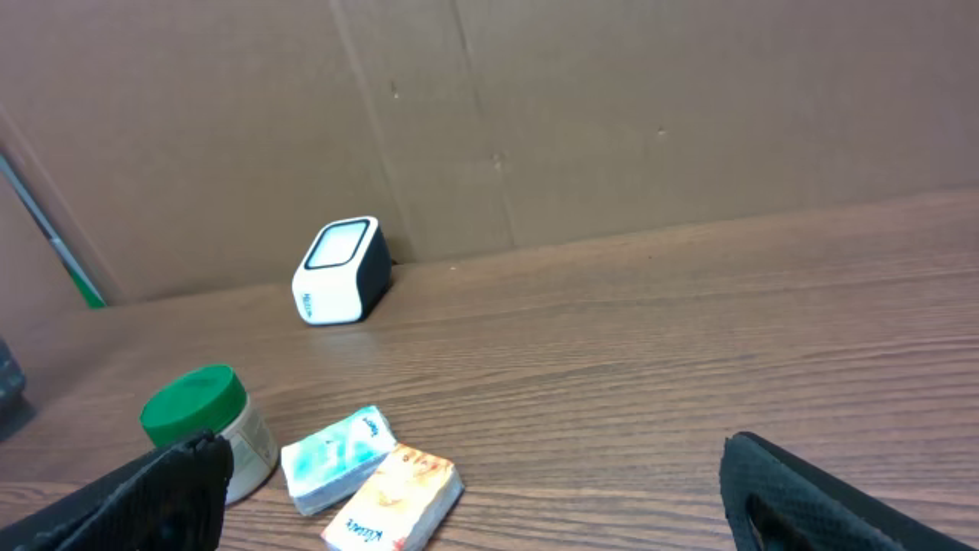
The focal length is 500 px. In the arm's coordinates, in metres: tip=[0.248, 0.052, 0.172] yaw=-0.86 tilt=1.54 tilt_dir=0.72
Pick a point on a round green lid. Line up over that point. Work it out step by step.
Round green lid: pixel (199, 403)
Where the gripper would land: below the image
Offset right in the image ≈ -0.234 m
Offset up in the image ≈ 0.195 m
Image right, in the arm's axes = (cos(yaw), sin(yaw)) = (cos(-0.86), sin(-0.86)) = (0.652, -0.758)
Image up, in the arm's axes = (-sin(yaw), cos(yaw)) = (0.758, 0.652)
Move = offset right × image right + offset up × image up = -0.234 × (0.652, -0.758) + 0.195 × (0.758, 0.652) = (-0.005, 0.305) m
New position = tip + move = (0.248, 0.052) + (-0.005, 0.305) = (0.243, 0.357) m
Length of the move = √((-0.005)² + 0.305²) = 0.305 m
Lined up to begin with (within 0.02 m)? 0.305 ≥ 0.02, so no
